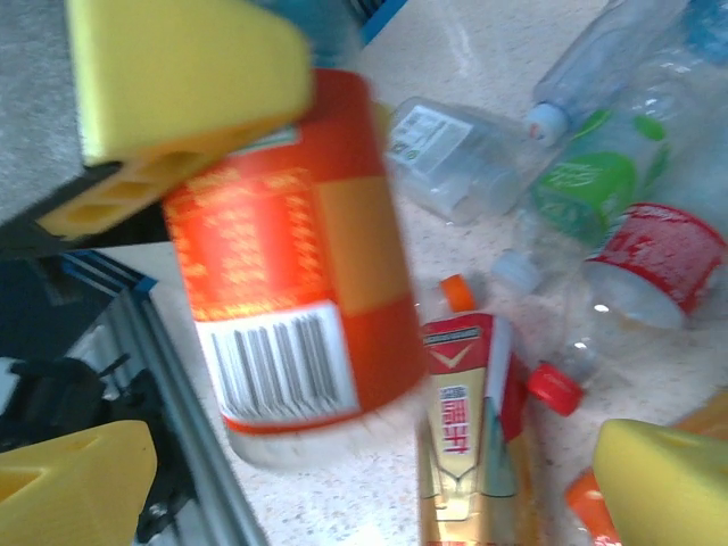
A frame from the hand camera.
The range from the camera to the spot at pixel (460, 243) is 39.0 centimeters.
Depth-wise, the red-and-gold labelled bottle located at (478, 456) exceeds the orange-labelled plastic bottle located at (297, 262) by 13.8 centimeters.
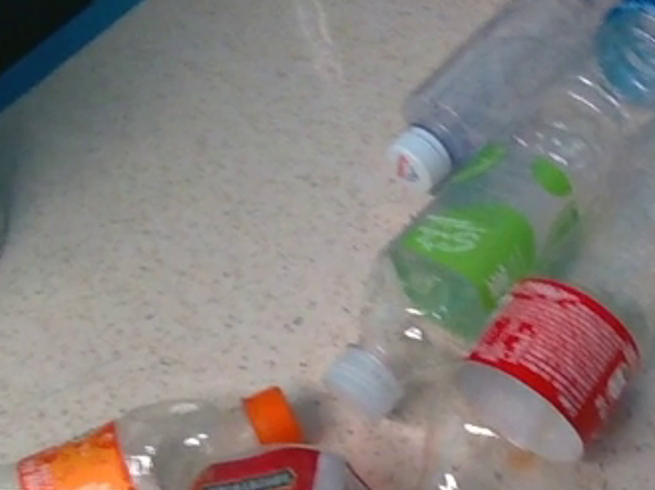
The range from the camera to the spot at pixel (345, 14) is 61.1 centimeters.
